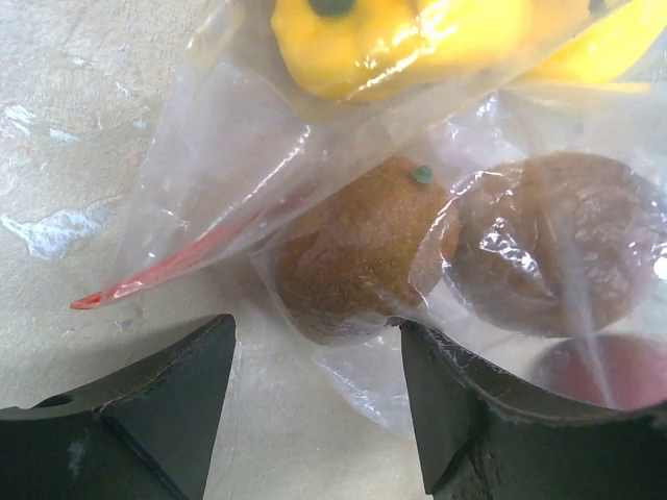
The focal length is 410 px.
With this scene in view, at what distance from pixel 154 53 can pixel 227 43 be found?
0.024m

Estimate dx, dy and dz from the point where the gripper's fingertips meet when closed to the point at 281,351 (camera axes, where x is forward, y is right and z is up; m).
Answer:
(0.018, -0.015, -0.015)

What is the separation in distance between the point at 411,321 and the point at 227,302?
0.221ft

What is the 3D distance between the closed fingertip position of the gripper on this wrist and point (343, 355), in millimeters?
41

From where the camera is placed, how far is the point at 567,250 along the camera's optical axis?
0.460 feet

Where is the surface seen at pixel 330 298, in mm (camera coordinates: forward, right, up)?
(130, -3, -14)

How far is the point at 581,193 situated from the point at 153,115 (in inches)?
5.71

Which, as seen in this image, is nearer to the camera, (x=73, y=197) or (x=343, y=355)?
(x=73, y=197)

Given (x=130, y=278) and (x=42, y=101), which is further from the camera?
(x=130, y=278)

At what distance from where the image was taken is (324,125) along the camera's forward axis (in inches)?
5.93

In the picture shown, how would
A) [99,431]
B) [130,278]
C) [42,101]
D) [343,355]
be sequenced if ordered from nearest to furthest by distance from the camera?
[99,431] < [42,101] < [130,278] < [343,355]

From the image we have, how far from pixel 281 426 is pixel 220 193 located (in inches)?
4.02

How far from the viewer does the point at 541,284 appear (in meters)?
0.142

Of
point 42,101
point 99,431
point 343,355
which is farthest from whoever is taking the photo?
point 343,355

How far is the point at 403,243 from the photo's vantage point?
129mm

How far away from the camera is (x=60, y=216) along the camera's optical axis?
0.390 feet

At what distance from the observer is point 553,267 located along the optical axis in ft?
0.463

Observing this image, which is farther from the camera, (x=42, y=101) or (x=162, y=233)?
(x=162, y=233)

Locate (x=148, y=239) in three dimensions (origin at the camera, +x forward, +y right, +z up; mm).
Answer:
(133, -63, 5)

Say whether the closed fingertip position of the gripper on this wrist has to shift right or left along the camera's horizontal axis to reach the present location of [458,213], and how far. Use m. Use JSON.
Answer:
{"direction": "right", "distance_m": 0.048}

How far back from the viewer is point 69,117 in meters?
0.115

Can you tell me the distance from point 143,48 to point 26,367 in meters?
0.103

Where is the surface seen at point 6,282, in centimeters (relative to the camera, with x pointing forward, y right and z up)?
(11.6, -9.6, -0.8)

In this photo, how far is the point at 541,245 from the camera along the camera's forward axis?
140 mm

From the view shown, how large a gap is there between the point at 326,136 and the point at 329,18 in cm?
4.3

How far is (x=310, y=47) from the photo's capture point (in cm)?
12.2

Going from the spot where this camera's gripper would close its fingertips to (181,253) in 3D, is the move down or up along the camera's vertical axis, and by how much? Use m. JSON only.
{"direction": "up", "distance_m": 0.025}
